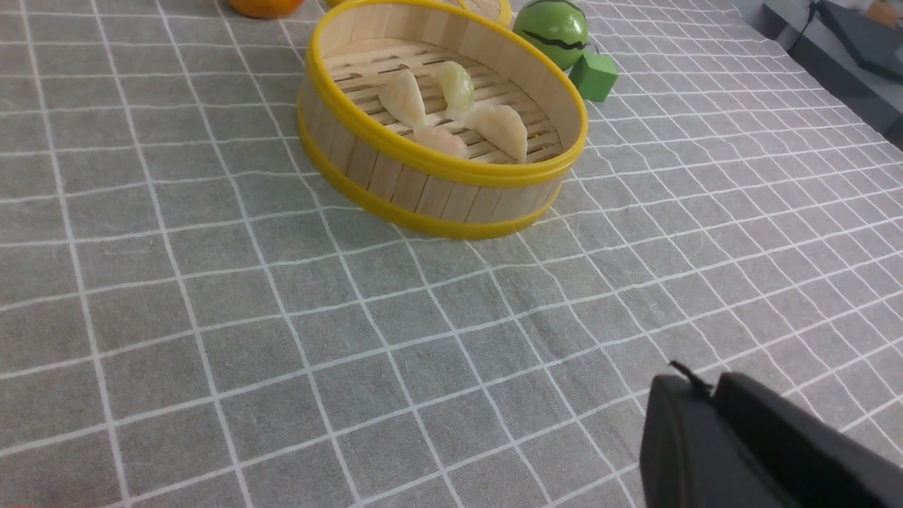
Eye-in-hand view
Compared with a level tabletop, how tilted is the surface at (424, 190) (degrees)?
90 deg
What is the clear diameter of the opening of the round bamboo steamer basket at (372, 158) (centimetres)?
20 cm
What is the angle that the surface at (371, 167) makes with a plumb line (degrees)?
0 deg
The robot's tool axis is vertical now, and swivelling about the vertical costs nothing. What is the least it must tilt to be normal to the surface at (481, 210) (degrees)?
89 deg
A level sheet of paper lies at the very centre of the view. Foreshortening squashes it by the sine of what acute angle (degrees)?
44 deg
